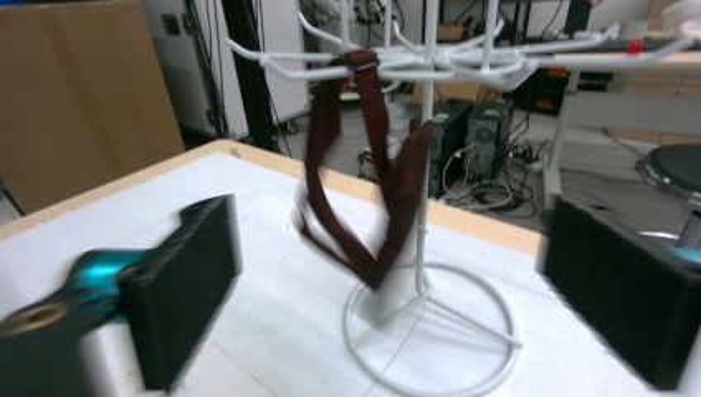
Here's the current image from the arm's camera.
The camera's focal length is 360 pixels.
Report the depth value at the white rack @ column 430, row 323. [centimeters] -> About 28.8 centimetres.
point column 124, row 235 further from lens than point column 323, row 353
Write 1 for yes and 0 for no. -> 1
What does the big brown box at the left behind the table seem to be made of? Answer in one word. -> Cardboard
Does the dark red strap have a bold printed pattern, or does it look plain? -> The dark red strap looks plain, with no bold printed pattern.
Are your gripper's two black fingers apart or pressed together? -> Apart, wide open
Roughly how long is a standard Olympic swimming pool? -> 50 metres
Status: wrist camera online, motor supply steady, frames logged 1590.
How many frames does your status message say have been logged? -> 1590 frames
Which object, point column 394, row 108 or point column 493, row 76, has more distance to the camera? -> The farther one is point column 394, row 108.
